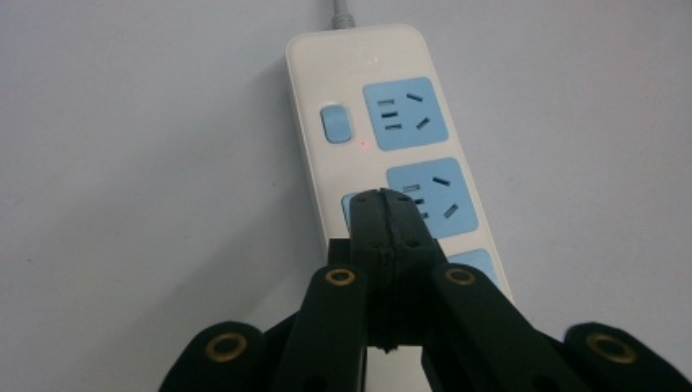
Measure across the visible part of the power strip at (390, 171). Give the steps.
Actual size ~ 7.0 cm
Edge pixels: (314, 197), (461, 148)
Apparent size = sqrt((461 - 314)**2 + (197 - 148)**2) = 155 px
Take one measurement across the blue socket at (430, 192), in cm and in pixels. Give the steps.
Actual size ~ 3.5 cm
Edge pixels: (420, 162), (445, 238)
Apparent size = sqrt((445 - 420)**2 + (238 - 162)**2) = 80 px
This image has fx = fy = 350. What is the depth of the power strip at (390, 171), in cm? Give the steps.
Distance = focal length * actual size / apparent size = 350 * 7.0 / 155 = 15.8 cm
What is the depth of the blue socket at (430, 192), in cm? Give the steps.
Distance = focal length * actual size / apparent size = 350 * 3.5 / 80 = 15.3 cm
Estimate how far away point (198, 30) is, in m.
0.194
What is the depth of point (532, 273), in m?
0.177
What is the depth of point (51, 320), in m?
0.147
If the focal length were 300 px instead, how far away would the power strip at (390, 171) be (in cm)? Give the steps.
Distance = focal length * actual size / apparent size = 300 * 7.0 / 155 = 13.5 cm
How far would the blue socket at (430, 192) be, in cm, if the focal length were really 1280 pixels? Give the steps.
Distance = focal length * actual size / apparent size = 1280 * 3.5 / 80 = 56.0 cm
